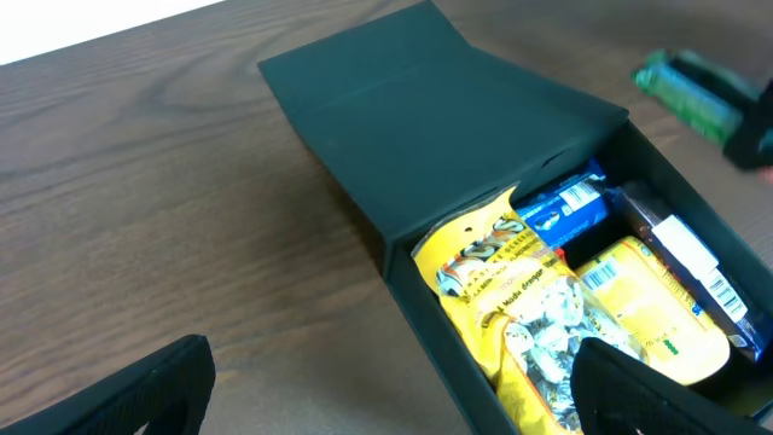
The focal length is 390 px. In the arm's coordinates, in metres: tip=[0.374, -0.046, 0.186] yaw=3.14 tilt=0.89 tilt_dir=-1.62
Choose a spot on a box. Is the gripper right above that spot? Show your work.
Box: pixel (430, 122)
Spot straight below the gripper: (370, 384)
Error right in the picture ~ 0.041 m
Error up in the picture ~ 0.187 m
Picture right, in the arm's axes = (cos(yaw), sin(yaw)) = (cos(3.14), sin(3.14)) = (-1.000, 0.002)
Picture up, in the arm's axes = (-sin(yaw), cos(yaw)) = (-0.002, -1.000)
Move = error right * picture right + error up * picture up = 0.041 * (-1.000, 0.002) + 0.187 * (-0.002, -1.000) = (-0.041, -0.187) m
Target = tip + move = (0.374, -0.046) + (-0.041, -0.187) = (0.333, -0.233) m
Distance to move = sqrt((-0.041)**2 + (-0.187)**2) = 0.191 m
Lined up (within 0.02 m)? 0.191 >= 0.02, so no
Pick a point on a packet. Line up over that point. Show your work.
Packet: pixel (643, 296)
Spot straight below the gripper: (370, 384)
Error right in the picture ~ 0.175 m
Error up in the picture ~ 0.051 m
Picture right, in the arm's axes = (cos(yaw), sin(yaw)) = (cos(3.14), sin(3.14)) = (-1.000, 0.002)
Picture up, in the arm's axes = (-sin(yaw), cos(yaw)) = (-0.002, -1.000)
Move = error right * picture right + error up * picture up = 0.175 * (-1.000, 0.002) + 0.051 * (-0.002, -1.000) = (-0.175, -0.051) m
Target = tip + move = (0.374, -0.046) + (-0.175, -0.051) = (0.199, -0.097) m
Distance to move = sqrt((-0.175)**2 + (-0.051)**2) = 0.182 m
Lined up before moving (within 0.02 m)? 0.182 >= 0.02, so no
